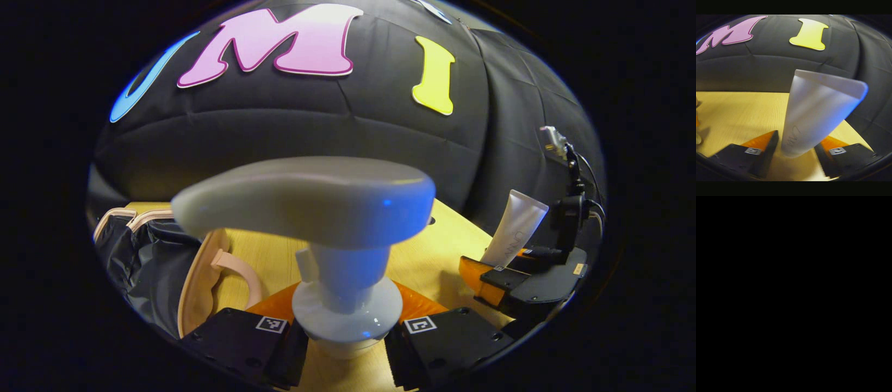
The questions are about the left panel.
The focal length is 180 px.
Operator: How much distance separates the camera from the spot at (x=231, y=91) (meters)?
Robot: The camera is 0.200 m from the spot at (x=231, y=91).
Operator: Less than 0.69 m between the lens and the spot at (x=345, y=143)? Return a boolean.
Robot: True
